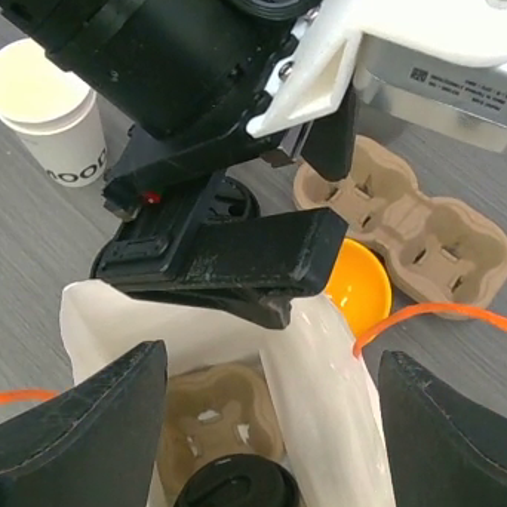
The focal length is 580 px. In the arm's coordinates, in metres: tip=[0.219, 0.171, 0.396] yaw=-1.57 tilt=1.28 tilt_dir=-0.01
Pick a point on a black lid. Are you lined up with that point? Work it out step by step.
Black lid: at (237, 506)
Spot straight below the gripper: (250, 473)
Gap right in the picture ≈ -0.008 m
Gap up in the picture ≈ -0.022 m
Picture right, in the arm's axes = (cos(yaw), sin(yaw)) = (cos(-1.57), sin(-1.57)) = (0.001, -1.000)
Picture up, in the arm's axes = (-sin(yaw), cos(yaw)) = (1.000, 0.001)
Move = gap right × picture right + gap up × picture up = -0.008 × (0.001, -1.000) + (-0.022) × (1.000, 0.001) = (-0.022, 0.008) m
New position = tip + move = (0.219, 0.171) + (-0.022, 0.008) = (0.197, 0.179) m
Distance to move = √((-0.022)² + 0.008²) = 0.023 m
Lined up (within 0.02 m)? 0.023 ≥ 0.02, so no
